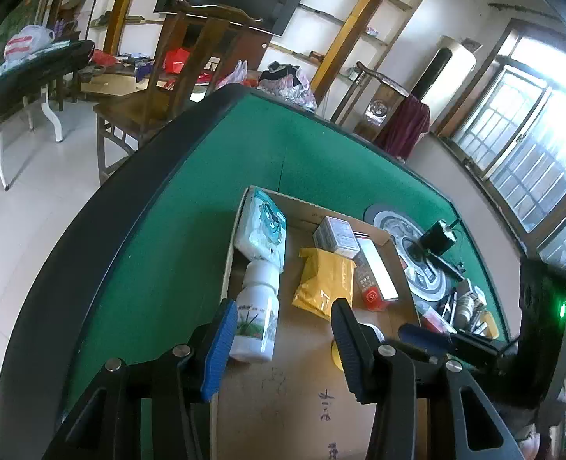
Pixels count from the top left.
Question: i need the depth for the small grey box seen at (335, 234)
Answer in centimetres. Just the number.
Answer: 24

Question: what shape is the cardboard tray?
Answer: It's a rectangle with low sides.

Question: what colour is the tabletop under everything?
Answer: The tabletop is green with a black border.

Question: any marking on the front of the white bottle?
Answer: Yes, there's a printed label on it.

